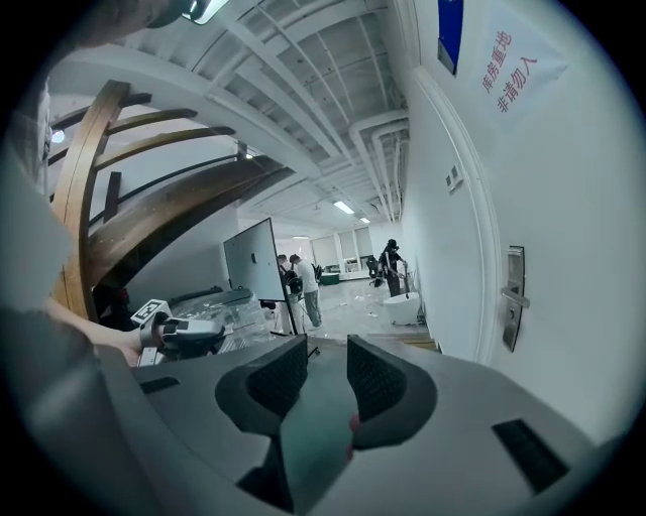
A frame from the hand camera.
[request] Camera-to-spot at pixel column 270, row 192 range, in m?
[reply] Estimated at 2.2 metres.
[request] Range to the spot at pixel column 427, row 280, in m?
[reply] It's 2.0 metres away.
[request] Compare the depth of the spot at pixel column 301, row 145 and the spot at pixel column 336, row 226. Which is farther?
[reply] It's the spot at pixel column 336, row 226.
[request] Which is the closer of the two, the spot at pixel column 451, row 161 or the spot at pixel column 199, row 154?
[reply] That's the spot at pixel column 451, row 161.
[request] distance camera the spot at pixel column 202, row 257
In m, please.
[reply] The camera is 1.8 metres from the spot at pixel column 202, row 257.
[request] The spot at pixel column 427, row 280 is how far from the spot at pixel column 336, row 226, in m?
[reply] roughly 3.5 metres
